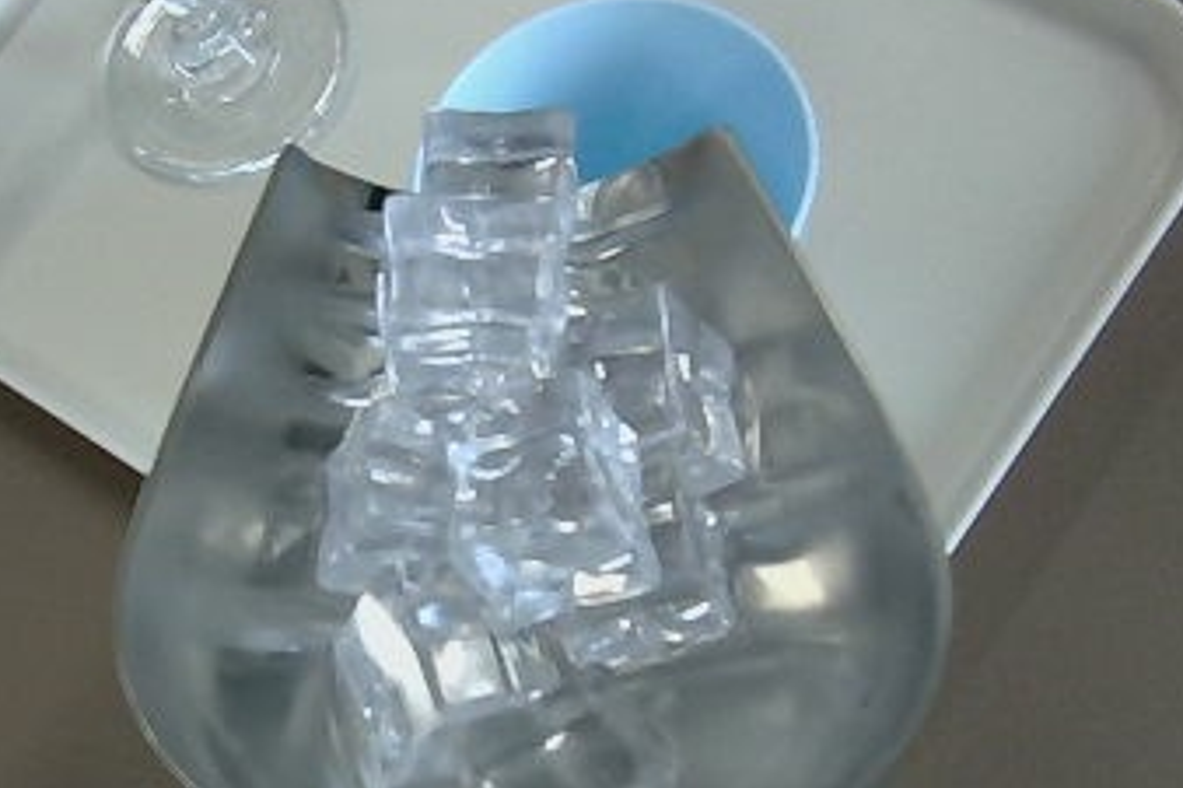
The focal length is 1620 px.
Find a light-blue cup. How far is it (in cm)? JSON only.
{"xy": [687, 89], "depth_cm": 32.2}
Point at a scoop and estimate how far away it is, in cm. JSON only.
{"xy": [232, 660], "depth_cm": 15.4}
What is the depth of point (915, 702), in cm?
14.9
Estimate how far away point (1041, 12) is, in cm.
38.2
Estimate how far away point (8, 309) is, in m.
0.425
